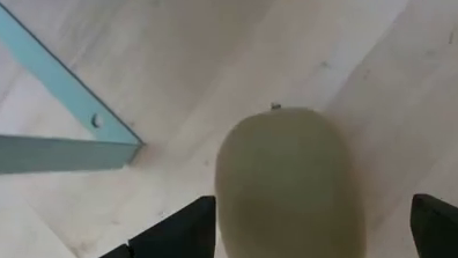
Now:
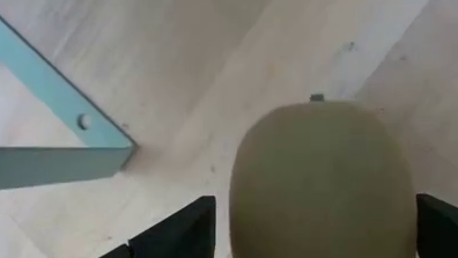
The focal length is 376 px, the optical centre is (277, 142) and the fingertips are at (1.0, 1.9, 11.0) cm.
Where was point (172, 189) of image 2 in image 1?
[172, 181]
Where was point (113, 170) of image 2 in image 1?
[121, 163]
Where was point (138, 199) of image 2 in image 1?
[143, 190]
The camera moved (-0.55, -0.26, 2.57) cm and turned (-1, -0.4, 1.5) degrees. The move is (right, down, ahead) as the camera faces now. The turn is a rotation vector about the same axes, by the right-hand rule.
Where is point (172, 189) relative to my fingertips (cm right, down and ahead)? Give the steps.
Same point in image 1: (172, 181)
Lens distortion: small
Without the rotation = (172, 181) rotated by (1, 0.4, -1.5) degrees = (176, 177)
Parallax in y = 177 - 189 = -12 px
Pixels from centre = 177 - 142 = 35 px
Depth = (focal length * move down - pixels from centre * move ahead) / parallax = (376 * (-0.26) - 35 * 2.57) / (-12) = (-97.76 - 89.95) / (-12) = -187.71 / (-12) = 15.6 cm
Right of the camera = (x - centre x) * depth / focal length = (172 - 277) * 15.6 / 376 = -4.4 cm
Down from the camera = (y - centre y) * depth / focal length = (189 - 142) * 15.6 / 376 = 1.9 cm
Offset = (right, down, depth) - fingertips = (-4.4, 1.9, 15.6) - (1.0, 1.9, 11.0) = (-5.4, 0.0, 4.6) cm
Would closing now pinch that exact spot? no
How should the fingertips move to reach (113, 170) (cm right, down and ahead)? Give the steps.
Same point in image 1: (121, 163)
Lens distortion: small
Without the rotation = (121, 163) rotated by (1, 0.4, -1.5) degrees = (125, 160)
Parallax in x = 125 - 113 = 12 px
Pixels from centre = 125 - 277 = -152 px
Depth = (focal length * move right - pixels from centre * move ahead) / parallax = (376 * (-0.55) - (-152) * 2.57) / 12 = (-206.8 - (-390.64)) / 12 = 183.84 / 12 = 15.3 cm
Right of the camera = (x - centre x) * depth / focal length = (113 - 277) * 15.3 / 376 = -6.7 cm
Down from the camera = (y - centre y) * depth / focal length = (170 - 142) * 15.3 / 376 = 1.1 cm
Offset = (right, down, depth) - fingertips = (-6.7, 1.1, 15.3) - (1.0, 1.9, 11.0) = (-7.7, -0.8, 4.3) cm
Would closing now pinch that exact spot? no
